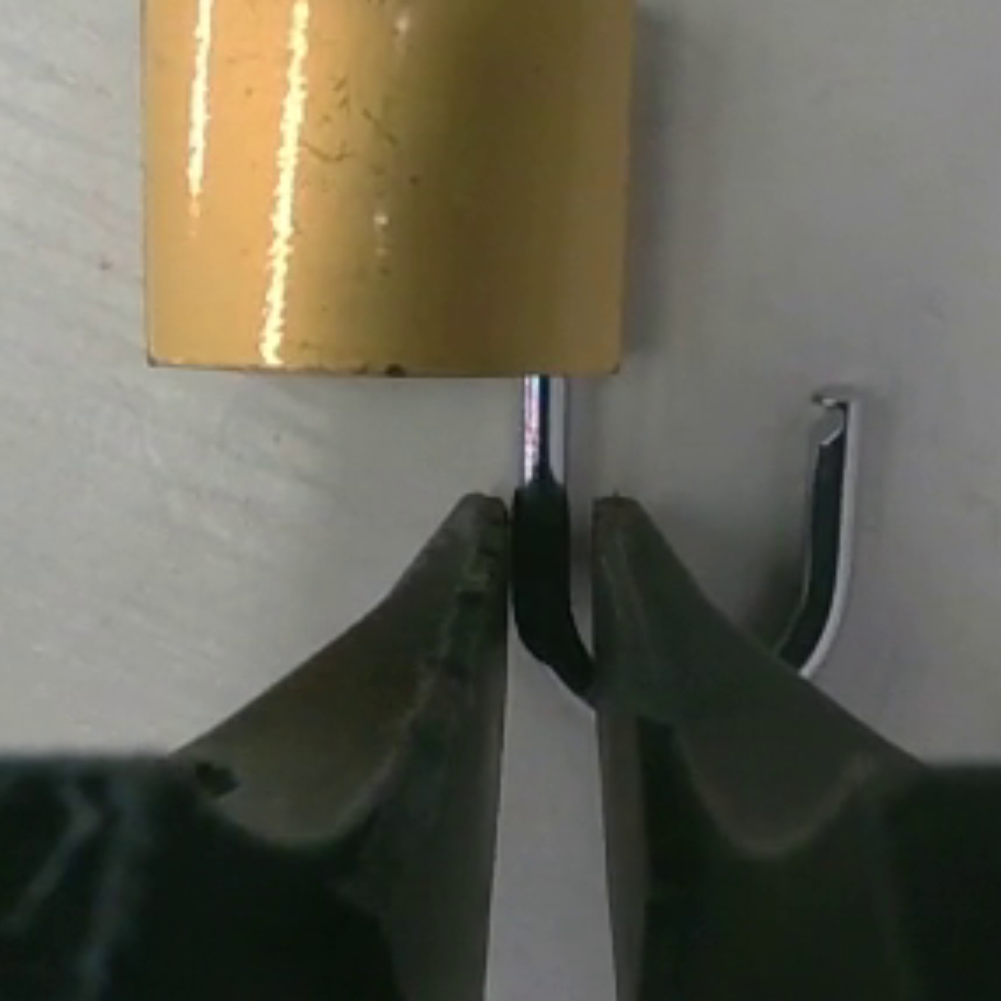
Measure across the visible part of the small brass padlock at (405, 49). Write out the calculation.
Physical size ≈ 4.7 cm
Edge pixels: (145, 49), (631, 49)
Apparent size = 631 - 145 = 486 px
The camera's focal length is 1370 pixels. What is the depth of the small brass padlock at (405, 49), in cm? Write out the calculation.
Distance = focal length × physical size / apparent size = 1370 × 4.7 / 486 = 13.2 cm
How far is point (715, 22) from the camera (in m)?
0.15
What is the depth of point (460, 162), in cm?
13.0
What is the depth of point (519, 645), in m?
0.15
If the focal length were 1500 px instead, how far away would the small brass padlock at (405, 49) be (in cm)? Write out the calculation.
Distance = focal length × physical size / apparent size = 1500 × 4.7 / 486 = 14.5 cm
